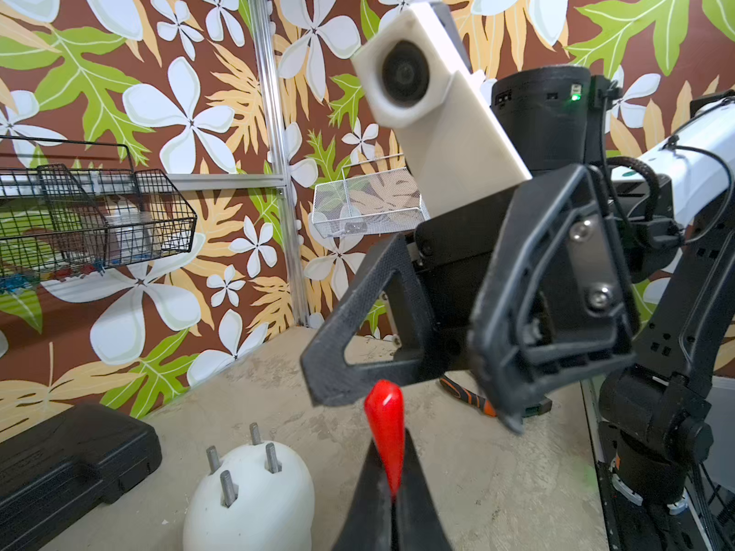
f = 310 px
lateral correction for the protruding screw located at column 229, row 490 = Left
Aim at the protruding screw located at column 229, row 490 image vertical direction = Down
